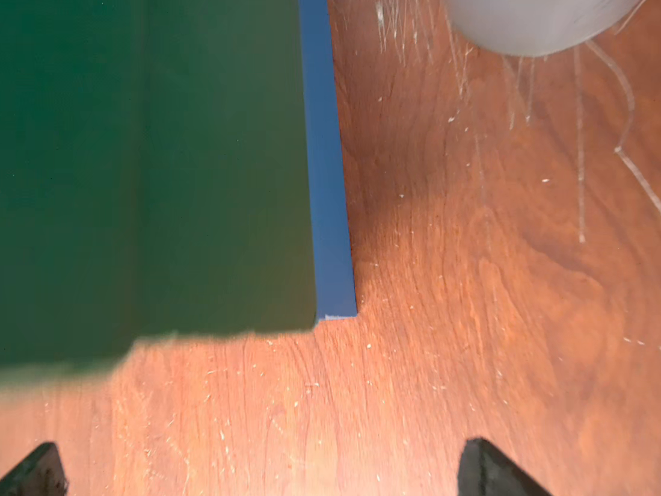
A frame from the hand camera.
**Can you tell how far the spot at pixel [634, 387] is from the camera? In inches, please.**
7.8 inches

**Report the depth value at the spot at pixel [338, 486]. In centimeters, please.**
23.0 centimeters

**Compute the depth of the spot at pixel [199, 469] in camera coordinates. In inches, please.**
10.1 inches

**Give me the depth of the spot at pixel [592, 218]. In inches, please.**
8.3 inches

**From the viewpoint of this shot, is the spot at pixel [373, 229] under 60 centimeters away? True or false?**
True

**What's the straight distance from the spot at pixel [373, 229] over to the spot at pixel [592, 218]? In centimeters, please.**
10.3 centimeters

